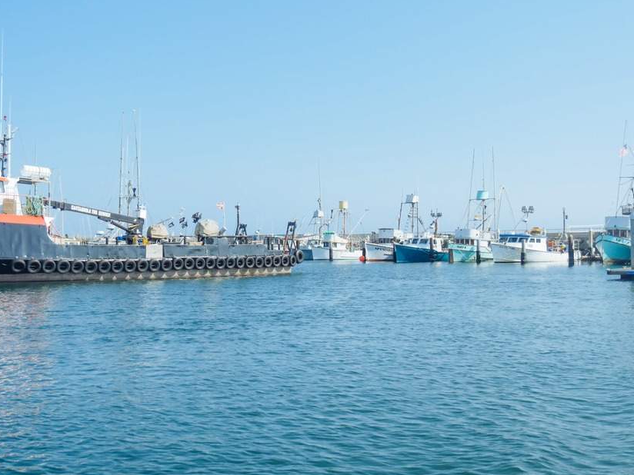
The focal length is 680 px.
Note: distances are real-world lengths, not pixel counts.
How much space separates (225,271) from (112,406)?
50.1 meters

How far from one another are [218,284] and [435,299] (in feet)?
70.7

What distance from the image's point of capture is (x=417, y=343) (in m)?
27.4

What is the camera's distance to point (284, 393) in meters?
18.7

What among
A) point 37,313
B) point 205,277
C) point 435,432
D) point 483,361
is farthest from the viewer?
point 205,277

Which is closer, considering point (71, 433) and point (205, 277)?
point (71, 433)

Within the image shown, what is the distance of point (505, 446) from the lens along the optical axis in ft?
45.6

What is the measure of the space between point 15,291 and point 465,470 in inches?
1635

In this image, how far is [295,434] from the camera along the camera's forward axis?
15.0 m

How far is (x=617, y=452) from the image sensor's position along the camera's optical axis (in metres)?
13.4

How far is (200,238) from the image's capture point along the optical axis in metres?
69.9

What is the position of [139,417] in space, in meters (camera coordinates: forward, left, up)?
(16.49, 4.23, -4.30)

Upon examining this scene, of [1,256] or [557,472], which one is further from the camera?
[1,256]

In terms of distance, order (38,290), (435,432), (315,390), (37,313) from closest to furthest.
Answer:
(435,432) → (315,390) → (37,313) → (38,290)

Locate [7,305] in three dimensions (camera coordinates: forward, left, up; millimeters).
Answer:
(38832, 17370, -3817)

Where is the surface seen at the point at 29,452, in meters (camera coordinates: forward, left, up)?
(14.01, 5.79, -4.33)

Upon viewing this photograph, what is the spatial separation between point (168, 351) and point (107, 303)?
1748 cm

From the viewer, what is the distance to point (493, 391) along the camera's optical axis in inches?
730

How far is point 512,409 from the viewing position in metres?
16.7

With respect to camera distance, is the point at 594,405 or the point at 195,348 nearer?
the point at 594,405

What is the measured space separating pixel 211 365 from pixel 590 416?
39.8ft

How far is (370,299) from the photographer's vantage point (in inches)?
1920

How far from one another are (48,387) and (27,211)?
38582mm
